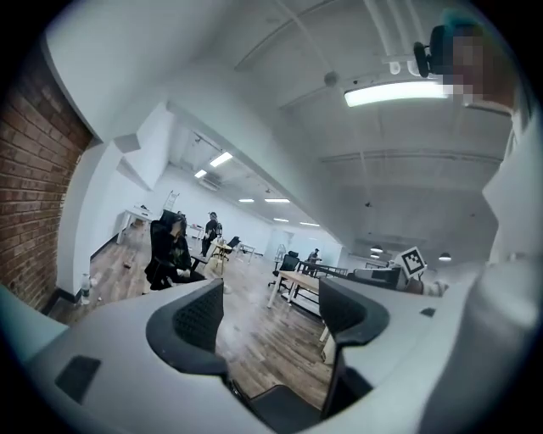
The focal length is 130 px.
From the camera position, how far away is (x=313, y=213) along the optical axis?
9.800 feet

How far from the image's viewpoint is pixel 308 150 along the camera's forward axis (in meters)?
2.451

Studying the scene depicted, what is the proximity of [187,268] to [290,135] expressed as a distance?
2553 mm

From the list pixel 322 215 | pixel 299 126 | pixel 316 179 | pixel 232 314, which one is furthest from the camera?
pixel 322 215

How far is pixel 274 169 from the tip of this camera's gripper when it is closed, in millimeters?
1998

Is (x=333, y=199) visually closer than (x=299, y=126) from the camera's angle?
No

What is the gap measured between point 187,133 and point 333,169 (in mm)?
4203

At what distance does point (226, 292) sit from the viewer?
1.406 metres

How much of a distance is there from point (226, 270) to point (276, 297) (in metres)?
1.736

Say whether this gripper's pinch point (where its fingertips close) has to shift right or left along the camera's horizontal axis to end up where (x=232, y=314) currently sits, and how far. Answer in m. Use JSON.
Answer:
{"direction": "left", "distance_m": 0.598}

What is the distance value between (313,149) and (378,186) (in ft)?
7.327

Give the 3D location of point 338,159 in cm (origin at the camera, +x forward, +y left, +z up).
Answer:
(262.8, -159.5, 132.8)

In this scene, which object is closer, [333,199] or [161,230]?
[161,230]

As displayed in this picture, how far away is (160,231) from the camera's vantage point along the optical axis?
3.644ft

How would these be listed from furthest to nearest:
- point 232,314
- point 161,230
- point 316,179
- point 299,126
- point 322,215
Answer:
point 322,215 → point 316,179 → point 299,126 → point 232,314 → point 161,230

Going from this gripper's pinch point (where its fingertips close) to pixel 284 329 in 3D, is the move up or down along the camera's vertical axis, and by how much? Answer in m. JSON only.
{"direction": "down", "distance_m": 1.722}

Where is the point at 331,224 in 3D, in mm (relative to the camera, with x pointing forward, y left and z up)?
(3780, -1907, -236)

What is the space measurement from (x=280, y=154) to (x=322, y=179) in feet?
5.086

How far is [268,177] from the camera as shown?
2.006 metres

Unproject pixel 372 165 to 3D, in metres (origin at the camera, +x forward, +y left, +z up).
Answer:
(2.398, -2.359, 1.187)

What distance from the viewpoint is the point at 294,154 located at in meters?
2.200

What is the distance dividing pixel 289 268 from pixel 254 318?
222.1 centimetres

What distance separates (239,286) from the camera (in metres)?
2.884

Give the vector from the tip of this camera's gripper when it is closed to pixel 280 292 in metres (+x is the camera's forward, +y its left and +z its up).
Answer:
(3.141, -0.272, -2.045)

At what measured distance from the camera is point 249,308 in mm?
2029

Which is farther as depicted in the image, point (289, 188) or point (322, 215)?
point (322, 215)

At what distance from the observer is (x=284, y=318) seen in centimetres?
197.3
